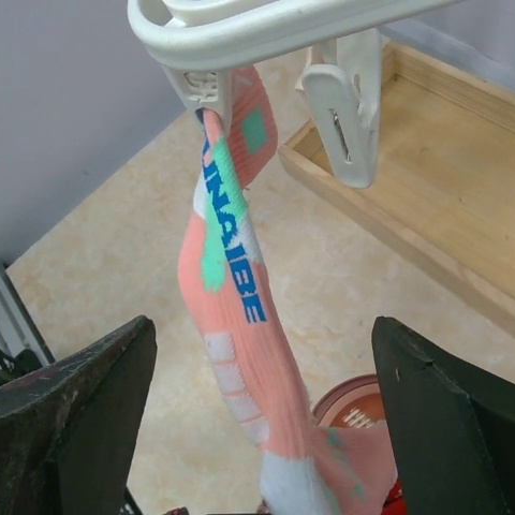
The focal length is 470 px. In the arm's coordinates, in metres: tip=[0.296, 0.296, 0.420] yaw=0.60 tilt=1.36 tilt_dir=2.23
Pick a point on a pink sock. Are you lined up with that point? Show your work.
Pink sock: pixel (305, 458)
Spot straight below the gripper: (298, 366)
Gap right in the picture ≈ -0.002 m
Gap up in the picture ≈ -0.034 m
Picture right, in the arm's axes = (cos(yaw), sin(yaw)) = (cos(0.60), sin(0.60)) = (0.825, 0.565)
Picture up, in the arm's axes = (-sin(yaw), cos(yaw)) = (-0.565, 0.825)
Move = gap right * picture right + gap up * picture up = -0.002 * (0.825, 0.565) + (-0.034) * (-0.565, 0.825) = (0.018, -0.029) m
Goal = tip + move = (0.296, 0.296) + (0.018, -0.029) = (0.314, 0.267) m
Length of the move = sqrt(0.018^2 + (-0.029)^2) = 0.034 m
Lined up (within 0.02 m)? 0.034 >= 0.02, so no
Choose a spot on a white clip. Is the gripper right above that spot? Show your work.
White clip: pixel (329, 86)
Spot straight below the gripper: (298, 366)
Gap right in the picture ≈ 0.028 m
Gap up in the picture ≈ 0.063 m
Picture right, in the arm's axes = (cos(yaw), sin(yaw)) = (cos(0.60), sin(0.60)) = (0.825, 0.565)
Picture up, in the arm's axes = (-sin(yaw), cos(yaw)) = (-0.565, 0.825)
Move = gap right * picture right + gap up * picture up = 0.028 * (0.825, 0.565) + 0.063 * (-0.565, 0.825) = (-0.012, 0.068) m
Goal = tip + move = (0.296, 0.296) + (-0.012, 0.068) = (0.284, 0.364) m
Length of the move = sqrt((-0.012)^2 + 0.068^2) = 0.069 m
Lined up (within 0.02 m)? 0.069 >= 0.02, so no
